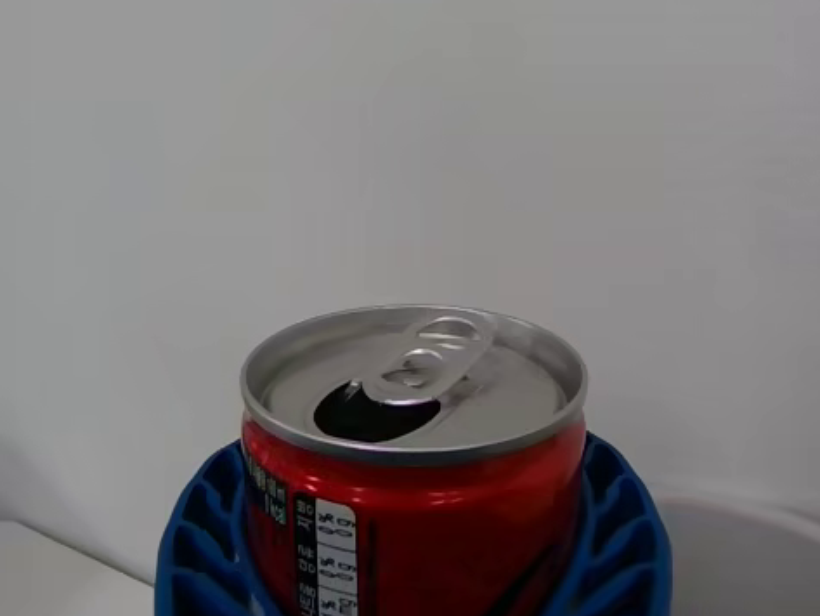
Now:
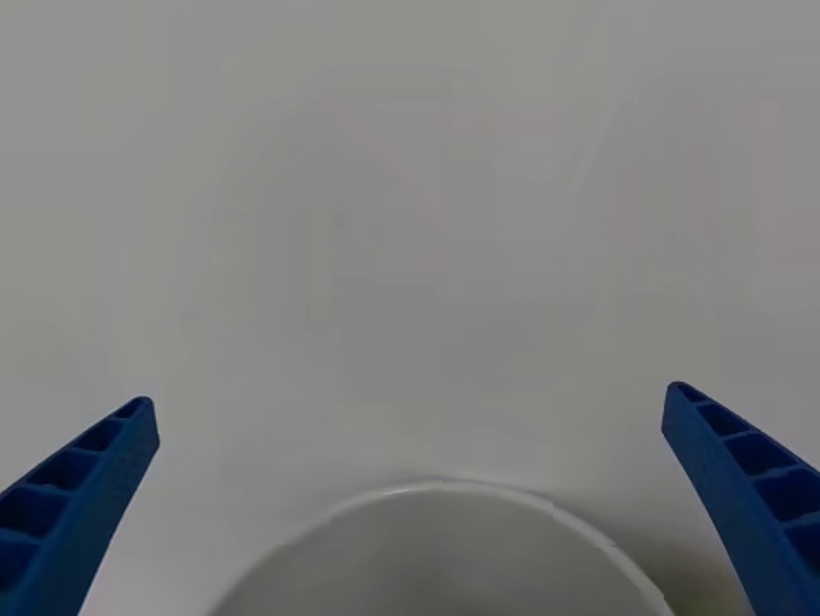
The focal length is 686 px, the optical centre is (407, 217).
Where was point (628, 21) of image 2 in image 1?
out of view
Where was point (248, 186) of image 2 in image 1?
[416, 113]
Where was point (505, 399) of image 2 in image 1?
[752, 379]
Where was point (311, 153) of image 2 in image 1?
[493, 62]
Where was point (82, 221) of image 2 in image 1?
[233, 173]
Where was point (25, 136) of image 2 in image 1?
[174, 80]
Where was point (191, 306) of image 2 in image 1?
[351, 266]
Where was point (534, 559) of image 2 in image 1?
[796, 596]
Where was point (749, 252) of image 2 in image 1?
out of view
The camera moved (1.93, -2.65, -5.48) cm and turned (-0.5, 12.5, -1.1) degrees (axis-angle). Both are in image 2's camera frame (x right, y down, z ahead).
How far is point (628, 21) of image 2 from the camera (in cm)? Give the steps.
In image 1: out of view, so can't triangulate
Estimated depth ≈ 21.9 cm
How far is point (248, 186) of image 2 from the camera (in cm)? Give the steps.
In image 1: (416, 113)
Lens distortion: small
Without the rotation = (416, 113) rotated by (0.5, -12.5, 1.1) degrees = (266, 103)
Disparity in y = 103 - 186 = -83 px
Pixels from centre = 103 - 217 = -114 px
Depth = (focal length * move down - pixels from centre * move ahead) / disparity = (686 * (-2.65) - (-114) * (-5.48)) / (-83) = (-1817.9 - 624.72) / (-83) = -2442.62 / (-83) = 29.4 cm
